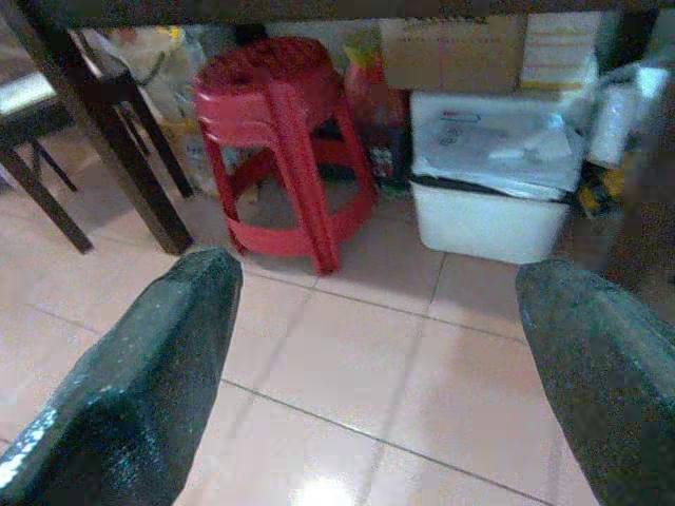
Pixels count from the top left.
Looking through the camera, the surface at (365,200) is about 42.2 inches away.
The surface at (361,150) sits 41.7 inches from the camera.
The surface at (103,104) lies at roughly 35.9 inches from the camera.
Looking at the surface at (603,66) and the surface at (301,471), what sits nearer the lens is the surface at (301,471).
